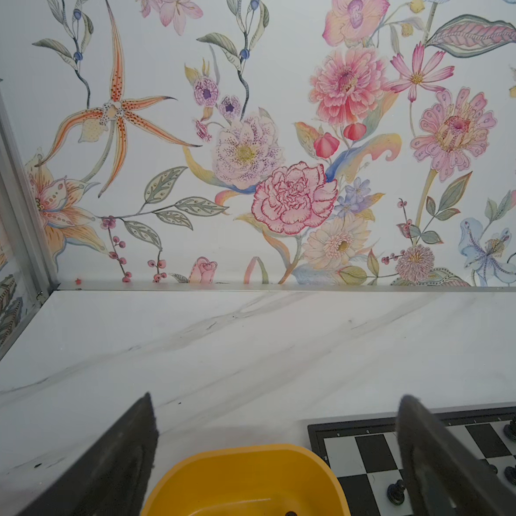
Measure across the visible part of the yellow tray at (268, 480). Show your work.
Real size: about 14.8 cm
Opposite edges: (161, 480), (337, 480)
Size in the image = 337 - 161 = 176 px
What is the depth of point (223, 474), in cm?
27.1
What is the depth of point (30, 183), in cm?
46.5
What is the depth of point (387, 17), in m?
0.428
